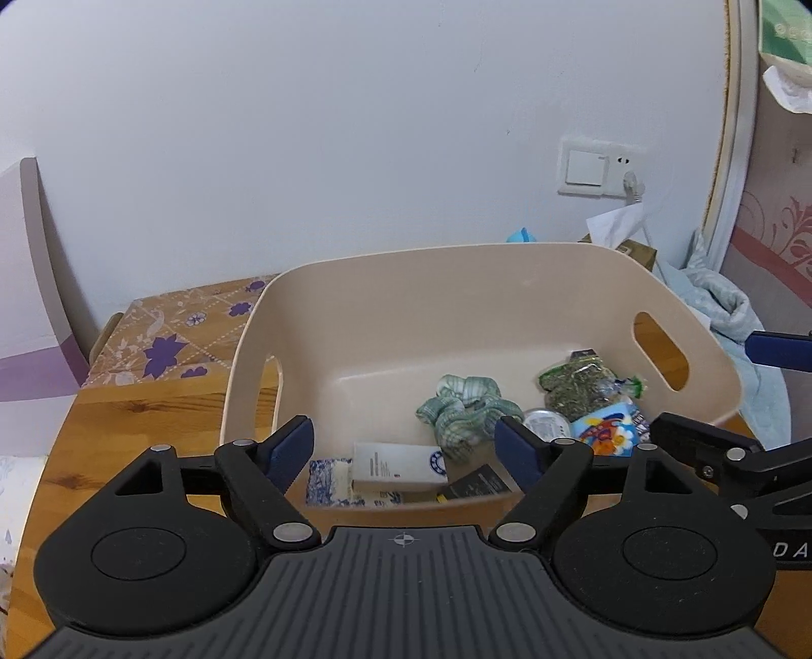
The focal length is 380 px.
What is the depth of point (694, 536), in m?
0.047
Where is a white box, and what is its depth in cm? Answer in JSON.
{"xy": [399, 468], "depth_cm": 22.9}
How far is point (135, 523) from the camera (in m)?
0.053
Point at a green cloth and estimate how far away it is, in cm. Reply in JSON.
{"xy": [466, 408], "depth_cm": 28.0}
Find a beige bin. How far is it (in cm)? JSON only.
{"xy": [362, 335], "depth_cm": 32.1}
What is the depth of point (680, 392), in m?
0.221
